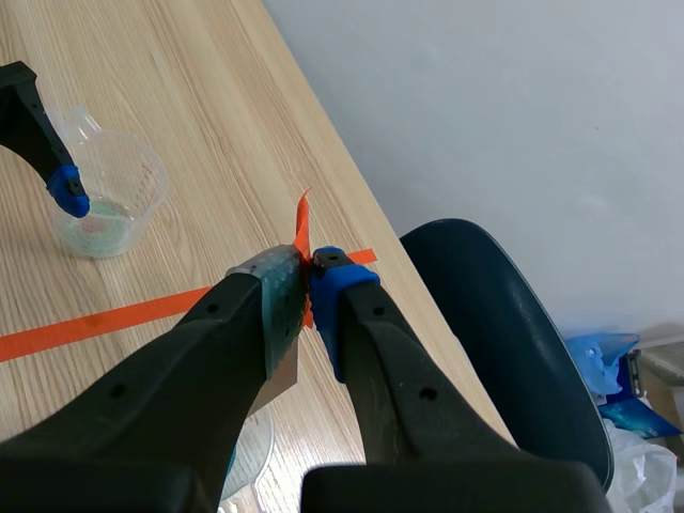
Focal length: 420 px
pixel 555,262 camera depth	141.3 cm
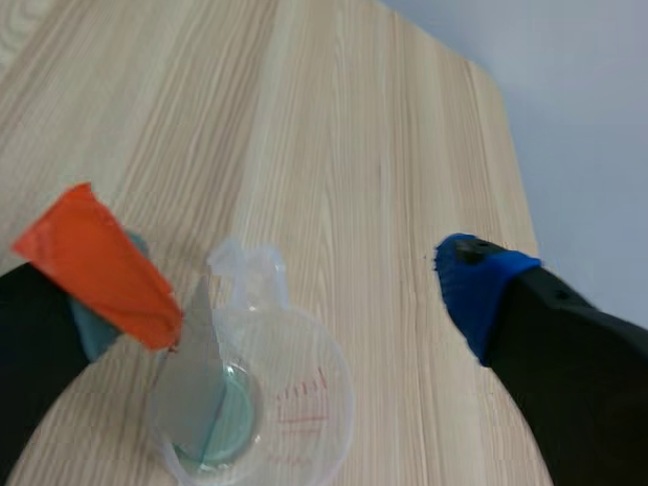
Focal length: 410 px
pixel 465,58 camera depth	65.2 cm
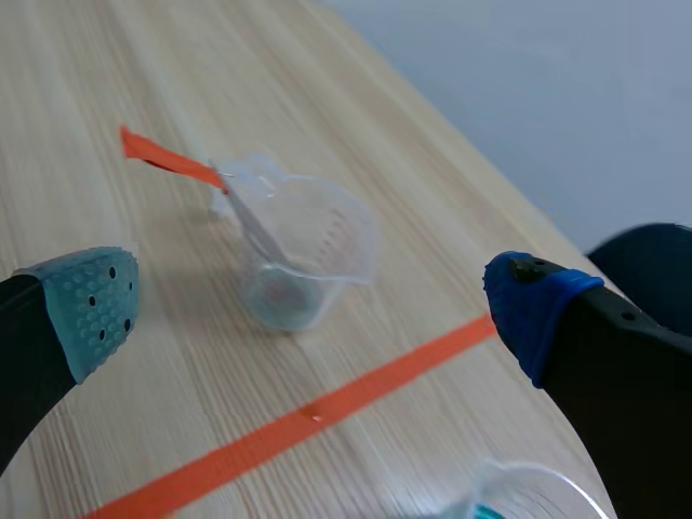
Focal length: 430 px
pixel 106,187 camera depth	35.1 cm
